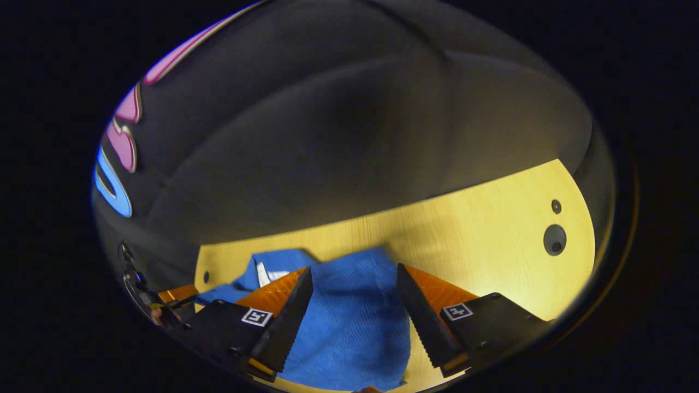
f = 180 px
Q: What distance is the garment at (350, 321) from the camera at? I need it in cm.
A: 18.0
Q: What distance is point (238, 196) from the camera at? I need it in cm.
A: 21.4
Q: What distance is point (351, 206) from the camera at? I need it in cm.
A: 26.5
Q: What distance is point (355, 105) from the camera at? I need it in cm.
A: 11.5
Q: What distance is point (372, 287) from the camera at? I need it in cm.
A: 20.3
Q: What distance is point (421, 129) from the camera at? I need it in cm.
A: 13.9
